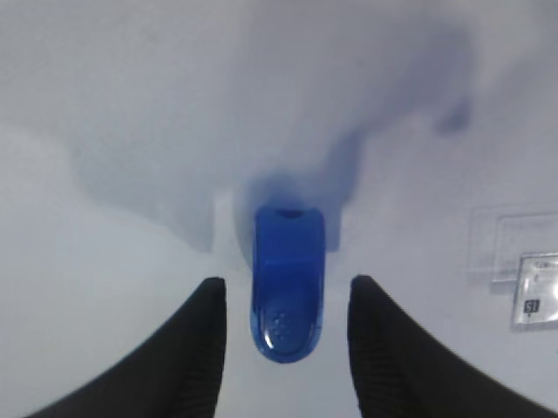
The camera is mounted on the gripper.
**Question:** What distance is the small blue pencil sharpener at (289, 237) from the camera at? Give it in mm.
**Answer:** About 113 mm

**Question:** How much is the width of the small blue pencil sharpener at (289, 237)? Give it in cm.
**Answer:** About 1.8 cm

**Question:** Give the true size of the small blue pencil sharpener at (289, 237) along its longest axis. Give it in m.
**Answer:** About 0.041 m

